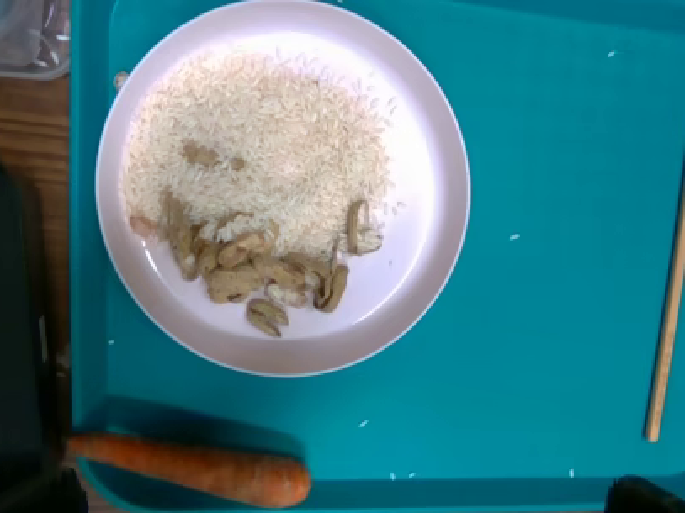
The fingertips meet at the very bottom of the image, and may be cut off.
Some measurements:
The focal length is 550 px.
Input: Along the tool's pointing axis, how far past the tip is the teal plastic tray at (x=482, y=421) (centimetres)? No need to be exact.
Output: 20 cm
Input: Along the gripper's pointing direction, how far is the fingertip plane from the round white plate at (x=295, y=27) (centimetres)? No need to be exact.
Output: 23 cm
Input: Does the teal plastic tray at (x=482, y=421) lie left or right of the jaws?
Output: right
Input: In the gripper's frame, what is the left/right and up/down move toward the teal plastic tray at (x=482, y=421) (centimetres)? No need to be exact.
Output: right: 8 cm and down: 14 cm
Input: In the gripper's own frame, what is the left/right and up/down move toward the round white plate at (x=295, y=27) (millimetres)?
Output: left: 25 mm and up: 77 mm
